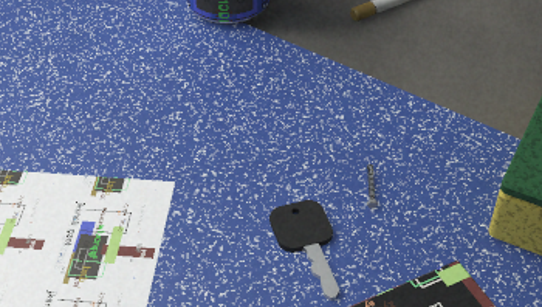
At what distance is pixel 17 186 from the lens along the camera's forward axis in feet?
1.432

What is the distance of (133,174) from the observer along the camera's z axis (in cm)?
44.3

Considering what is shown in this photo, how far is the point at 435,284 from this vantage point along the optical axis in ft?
0.950

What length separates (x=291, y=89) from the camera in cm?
49.0

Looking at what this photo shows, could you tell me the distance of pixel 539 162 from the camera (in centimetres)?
39.7

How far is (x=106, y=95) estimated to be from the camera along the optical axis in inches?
19.14

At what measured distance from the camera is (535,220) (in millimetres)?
392

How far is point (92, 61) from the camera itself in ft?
1.665

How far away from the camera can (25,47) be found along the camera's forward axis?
517 millimetres
